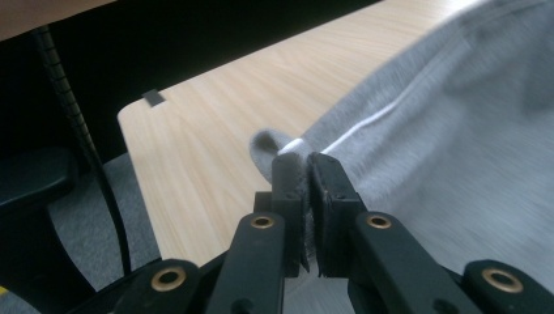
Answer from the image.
closest to lens, the point at (150, 219) or the point at (461, 203): The point at (461, 203)
greater camera distance (the point at (358, 25), the point at (433, 186)): The point at (358, 25)
distance from the point at (471, 190) to the point at (150, 219): 255 mm
